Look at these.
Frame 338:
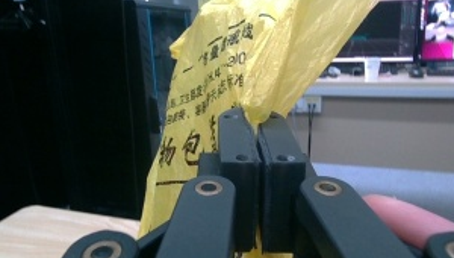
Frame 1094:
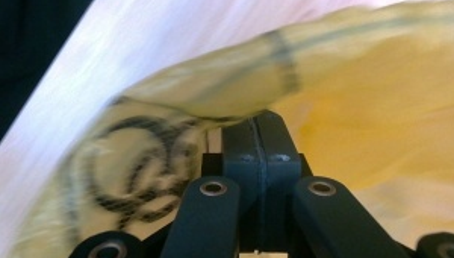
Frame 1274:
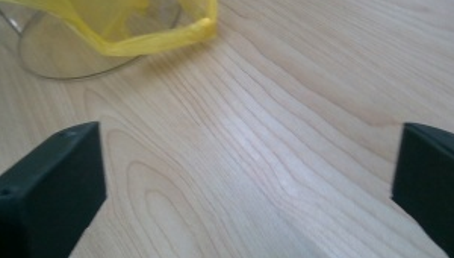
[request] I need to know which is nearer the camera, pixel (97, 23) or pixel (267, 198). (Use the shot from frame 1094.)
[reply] That would be pixel (267, 198).
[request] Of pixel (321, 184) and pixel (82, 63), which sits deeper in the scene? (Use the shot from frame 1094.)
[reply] The more distant is pixel (82, 63).
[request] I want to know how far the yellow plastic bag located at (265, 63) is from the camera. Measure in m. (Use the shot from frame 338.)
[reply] Somewhere near 0.11 m.
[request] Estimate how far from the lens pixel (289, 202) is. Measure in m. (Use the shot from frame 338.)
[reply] Roughly 0.08 m.
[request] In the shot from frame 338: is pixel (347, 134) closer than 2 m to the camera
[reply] Yes
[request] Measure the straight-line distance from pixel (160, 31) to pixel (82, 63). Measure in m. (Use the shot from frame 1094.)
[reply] It comes to 0.06 m.
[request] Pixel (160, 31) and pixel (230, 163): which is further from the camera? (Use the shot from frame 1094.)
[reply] Looks like pixel (160, 31).
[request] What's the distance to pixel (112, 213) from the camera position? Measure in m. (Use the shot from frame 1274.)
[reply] Approximately 0.17 m.
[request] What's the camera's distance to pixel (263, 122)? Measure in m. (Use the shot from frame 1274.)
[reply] Looks like 0.19 m.
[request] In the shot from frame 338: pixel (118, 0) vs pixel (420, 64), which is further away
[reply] Pixel (420, 64) is more distant.
